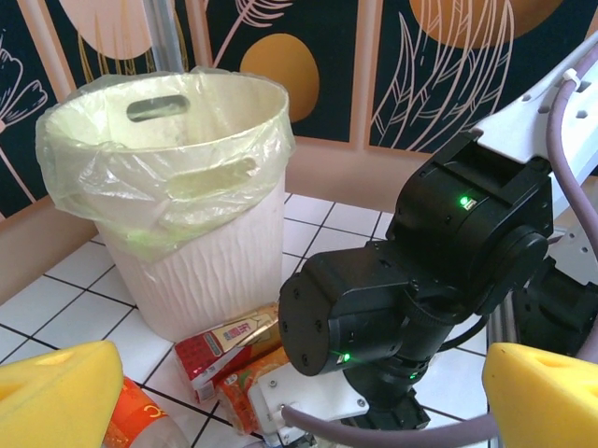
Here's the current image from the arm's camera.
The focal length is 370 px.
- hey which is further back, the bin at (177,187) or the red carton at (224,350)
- the red carton
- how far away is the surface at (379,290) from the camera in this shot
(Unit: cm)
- 20.1 centimetres
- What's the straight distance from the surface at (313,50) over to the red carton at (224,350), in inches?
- 22.3 inches
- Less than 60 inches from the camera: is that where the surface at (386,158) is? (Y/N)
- Y
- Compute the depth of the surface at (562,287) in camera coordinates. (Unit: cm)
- 40.8 centimetres
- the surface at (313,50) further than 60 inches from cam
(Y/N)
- N
